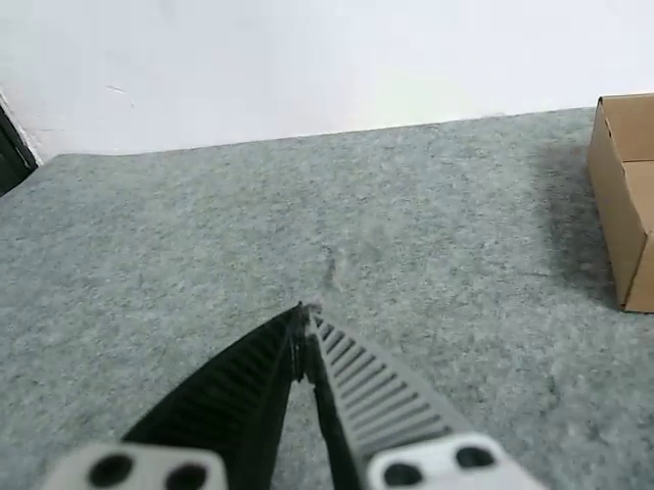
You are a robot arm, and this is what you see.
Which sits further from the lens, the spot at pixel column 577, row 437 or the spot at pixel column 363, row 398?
Probably the spot at pixel column 577, row 437.

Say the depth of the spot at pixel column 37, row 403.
It's 26.0 cm away.

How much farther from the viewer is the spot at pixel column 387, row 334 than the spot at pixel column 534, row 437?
The spot at pixel column 387, row 334 sits 5.7 cm further back.

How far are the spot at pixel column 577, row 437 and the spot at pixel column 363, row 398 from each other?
The distance is about 14.6 cm.

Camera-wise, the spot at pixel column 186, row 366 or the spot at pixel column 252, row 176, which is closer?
The spot at pixel column 186, row 366, it seems.

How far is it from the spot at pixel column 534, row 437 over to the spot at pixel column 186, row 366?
About 18.0 cm.

